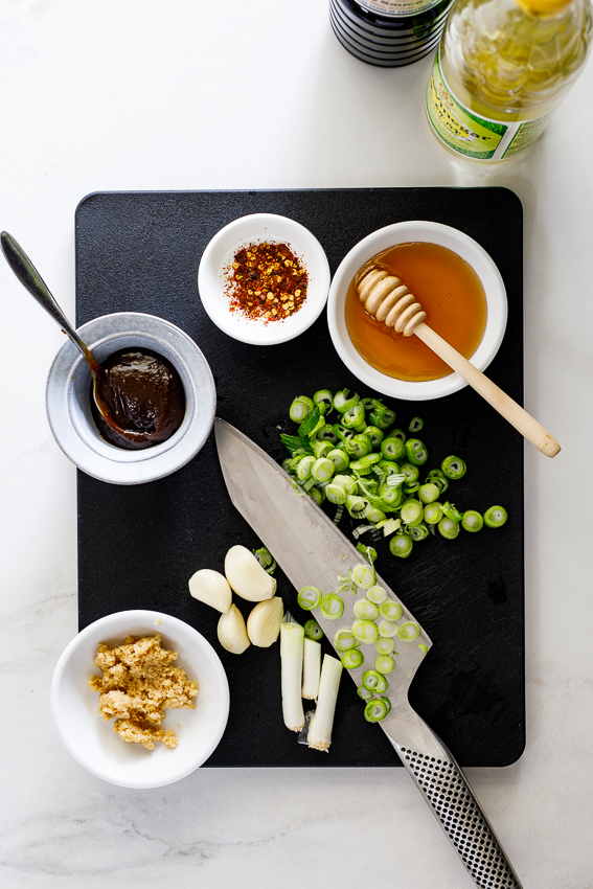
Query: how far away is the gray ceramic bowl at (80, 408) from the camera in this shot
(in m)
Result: Somewhere near 0.49 m.
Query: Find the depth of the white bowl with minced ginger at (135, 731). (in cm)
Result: Estimated at 51 cm.
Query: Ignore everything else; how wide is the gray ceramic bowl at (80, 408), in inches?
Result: I'd put it at 4 in.
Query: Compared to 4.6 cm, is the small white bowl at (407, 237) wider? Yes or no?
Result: yes
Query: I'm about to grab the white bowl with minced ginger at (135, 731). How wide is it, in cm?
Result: 10 cm
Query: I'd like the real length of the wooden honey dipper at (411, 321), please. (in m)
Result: Probably 0.15 m.
